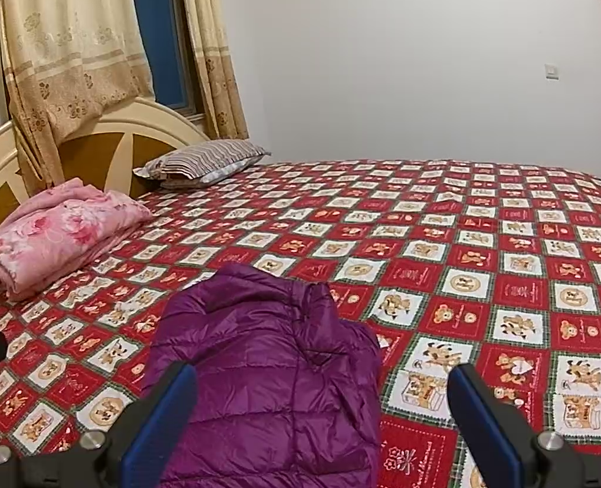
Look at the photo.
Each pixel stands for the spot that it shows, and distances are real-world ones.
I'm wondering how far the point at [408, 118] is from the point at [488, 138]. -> Somewhere around 0.539m.
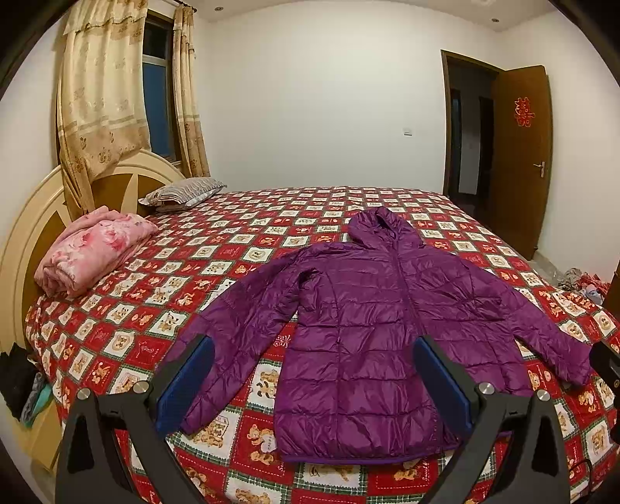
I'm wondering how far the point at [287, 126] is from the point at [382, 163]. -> Somewhere around 1.036m.
